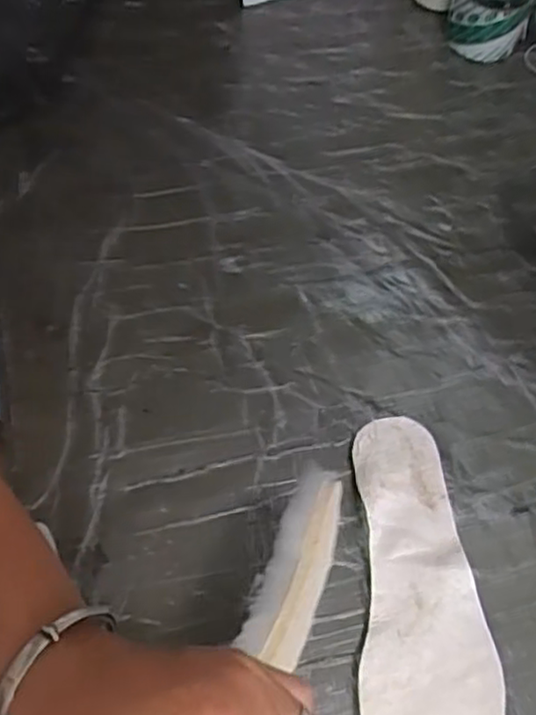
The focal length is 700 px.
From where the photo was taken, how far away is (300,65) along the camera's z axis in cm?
73.7

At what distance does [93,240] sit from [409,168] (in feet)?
1.029

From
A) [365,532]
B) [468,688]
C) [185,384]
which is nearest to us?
[468,688]

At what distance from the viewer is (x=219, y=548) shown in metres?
0.507

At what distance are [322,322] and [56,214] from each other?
0.261 m

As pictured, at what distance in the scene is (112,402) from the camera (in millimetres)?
563

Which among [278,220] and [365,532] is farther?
[278,220]

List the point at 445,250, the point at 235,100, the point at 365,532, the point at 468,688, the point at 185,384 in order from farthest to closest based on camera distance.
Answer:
1. the point at 235,100
2. the point at 445,250
3. the point at 185,384
4. the point at 365,532
5. the point at 468,688

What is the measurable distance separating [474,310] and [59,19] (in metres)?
0.546

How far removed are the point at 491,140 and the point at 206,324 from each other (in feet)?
1.156

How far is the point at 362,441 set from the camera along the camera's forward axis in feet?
1.779

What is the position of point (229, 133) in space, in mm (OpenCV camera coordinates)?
(-37, -221, 703)

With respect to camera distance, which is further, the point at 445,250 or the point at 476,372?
the point at 445,250

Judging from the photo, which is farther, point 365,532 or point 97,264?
point 97,264

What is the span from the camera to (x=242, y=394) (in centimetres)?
56.9

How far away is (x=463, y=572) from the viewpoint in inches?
19.13

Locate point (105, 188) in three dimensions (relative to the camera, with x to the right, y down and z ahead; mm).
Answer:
(-151, -157, 666)

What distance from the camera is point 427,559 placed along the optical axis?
1.623ft

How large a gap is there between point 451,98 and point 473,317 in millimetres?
269

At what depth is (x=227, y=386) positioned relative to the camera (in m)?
0.573

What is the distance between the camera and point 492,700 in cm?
44.7

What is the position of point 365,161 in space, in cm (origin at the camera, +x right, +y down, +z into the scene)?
(9.8, -19.4, 70.2)

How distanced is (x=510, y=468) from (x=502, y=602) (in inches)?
4.14
